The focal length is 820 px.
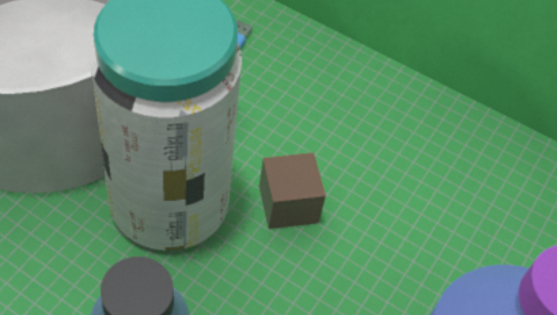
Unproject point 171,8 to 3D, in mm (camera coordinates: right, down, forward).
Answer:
(-48, -67, 366)

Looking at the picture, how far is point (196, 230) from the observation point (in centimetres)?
44.3

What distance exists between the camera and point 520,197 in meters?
0.505

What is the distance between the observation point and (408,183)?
1.649ft

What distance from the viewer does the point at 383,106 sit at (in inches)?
21.09

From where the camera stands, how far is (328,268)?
0.464 meters

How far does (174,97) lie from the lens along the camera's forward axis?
0.349 metres

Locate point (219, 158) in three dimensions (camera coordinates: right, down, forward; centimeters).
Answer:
(-2.9, 0.0, 40.3)

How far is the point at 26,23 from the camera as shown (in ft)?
1.781

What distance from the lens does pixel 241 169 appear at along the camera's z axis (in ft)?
1.629

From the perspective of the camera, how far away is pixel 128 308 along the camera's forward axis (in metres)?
0.326
